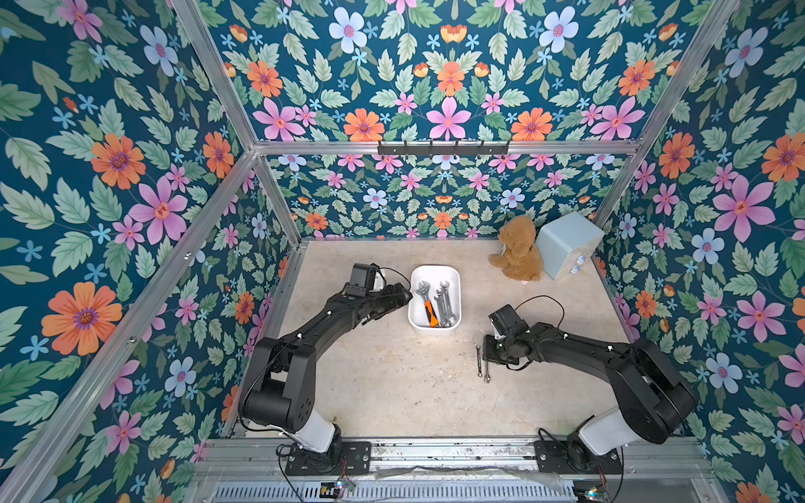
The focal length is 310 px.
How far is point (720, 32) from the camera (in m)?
0.714
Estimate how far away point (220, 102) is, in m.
0.831
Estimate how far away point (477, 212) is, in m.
1.172
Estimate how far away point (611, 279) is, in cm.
113.3
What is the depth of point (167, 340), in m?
0.679
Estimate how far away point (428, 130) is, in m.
0.933
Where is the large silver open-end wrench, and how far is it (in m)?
(449, 318), 0.985 m
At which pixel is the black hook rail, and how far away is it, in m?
(429, 149), 0.940 m
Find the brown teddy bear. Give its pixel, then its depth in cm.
(520, 259), 104.1 cm
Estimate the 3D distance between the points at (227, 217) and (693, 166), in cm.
125.7
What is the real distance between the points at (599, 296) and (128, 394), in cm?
126.9
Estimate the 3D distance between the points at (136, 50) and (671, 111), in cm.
127.1
